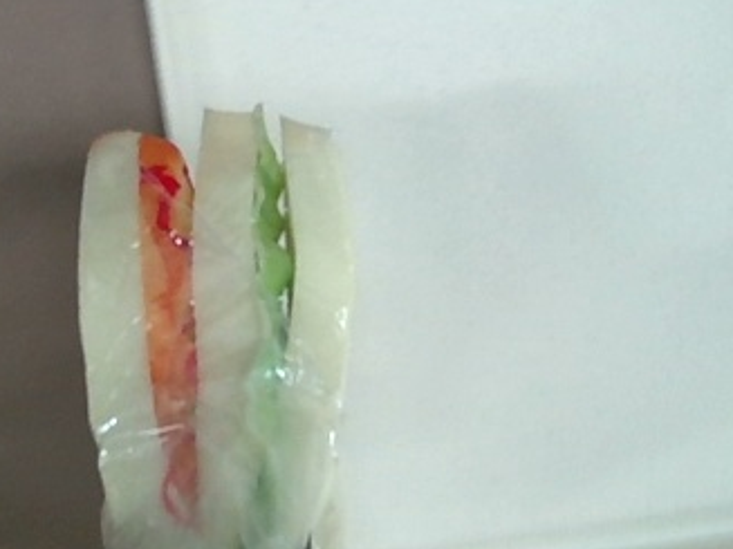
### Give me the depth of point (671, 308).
312 mm

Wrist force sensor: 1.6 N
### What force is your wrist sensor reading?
The wrist force sensor reads 1.6 N.

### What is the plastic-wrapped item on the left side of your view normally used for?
Eating.

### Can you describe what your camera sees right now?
A sandwich in clear plastic wrap stands on the left side of the view, with pale bread layers around an orange-red filling and a green one. Behind it is a plain white surface that fills most of the picture. A grey-brown area runs along the left edge.

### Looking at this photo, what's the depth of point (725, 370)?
321 mm

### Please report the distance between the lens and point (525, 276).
304 mm

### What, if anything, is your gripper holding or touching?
No gripper is visible, so I can't tell.

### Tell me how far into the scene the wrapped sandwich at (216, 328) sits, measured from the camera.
168 mm

